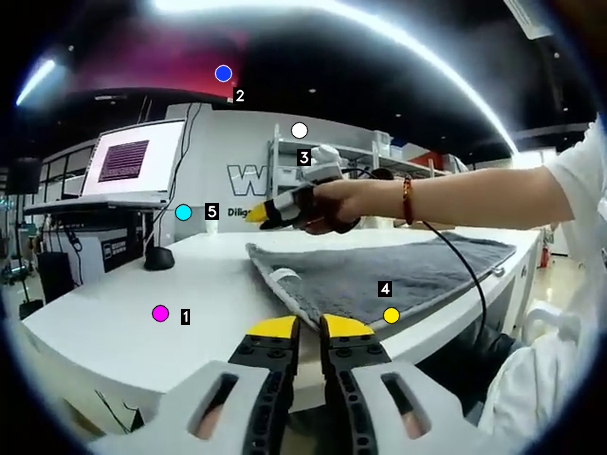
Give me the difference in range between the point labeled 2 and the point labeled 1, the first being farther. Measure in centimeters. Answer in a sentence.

The depth of the point labeled 2 exceeds that of the point labeled 1 by 27.6 centimetres.

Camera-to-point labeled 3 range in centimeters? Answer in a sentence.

From where the picture was taken, the point labeled 3 is about 306.6 centimetres away.

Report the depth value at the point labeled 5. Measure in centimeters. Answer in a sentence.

From the viewpoint of this photo, the point labeled 5 is 215.3 centimetres away.

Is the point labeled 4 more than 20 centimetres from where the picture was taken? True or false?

false

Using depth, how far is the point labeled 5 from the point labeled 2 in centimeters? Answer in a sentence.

The straight-line distance between the point labeled 5 and the point labeled 2 is 217.6 centimetres.

